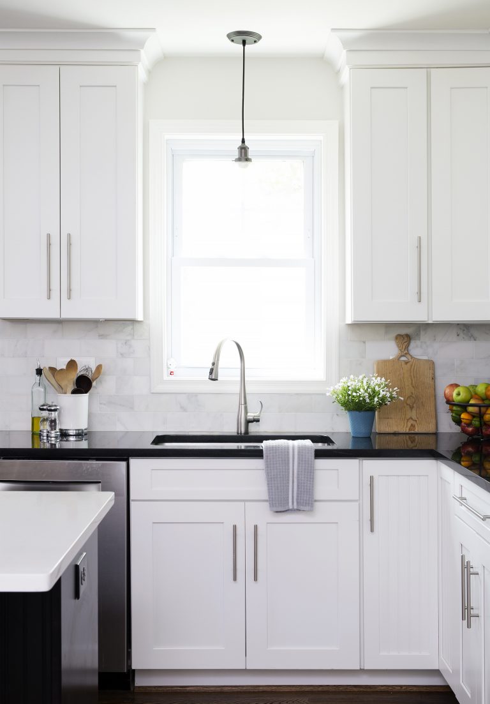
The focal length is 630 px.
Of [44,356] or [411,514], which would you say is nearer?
[411,514]

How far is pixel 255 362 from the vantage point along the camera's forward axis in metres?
3.20

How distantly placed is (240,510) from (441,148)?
179 cm

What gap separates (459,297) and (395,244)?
1.21 ft

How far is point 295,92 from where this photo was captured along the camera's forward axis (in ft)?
10.2

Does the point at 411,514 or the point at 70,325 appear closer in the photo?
the point at 411,514

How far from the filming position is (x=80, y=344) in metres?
3.09

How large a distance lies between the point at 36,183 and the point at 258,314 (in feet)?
3.97

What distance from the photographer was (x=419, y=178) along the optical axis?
280cm

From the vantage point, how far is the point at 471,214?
2803mm

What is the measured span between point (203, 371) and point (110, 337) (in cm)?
49

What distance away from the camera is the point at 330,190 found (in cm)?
309

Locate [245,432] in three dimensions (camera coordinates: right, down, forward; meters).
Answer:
(0.00, 0.37, 2.93)

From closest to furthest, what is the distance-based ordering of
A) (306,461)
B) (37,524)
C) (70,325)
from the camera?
(37,524) < (306,461) < (70,325)

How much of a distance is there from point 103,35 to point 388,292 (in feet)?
5.52

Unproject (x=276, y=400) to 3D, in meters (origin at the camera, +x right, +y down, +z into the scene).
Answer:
(0.15, 0.24, 3.09)

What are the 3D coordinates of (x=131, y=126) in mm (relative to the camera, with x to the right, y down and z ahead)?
(-502, -993, 2795)

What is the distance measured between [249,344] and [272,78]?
1.30 m

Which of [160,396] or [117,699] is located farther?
[160,396]

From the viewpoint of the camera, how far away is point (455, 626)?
2270mm

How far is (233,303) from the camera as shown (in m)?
3.22

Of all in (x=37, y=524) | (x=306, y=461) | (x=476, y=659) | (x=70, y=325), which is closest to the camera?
(x=37, y=524)

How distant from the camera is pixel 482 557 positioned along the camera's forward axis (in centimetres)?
199
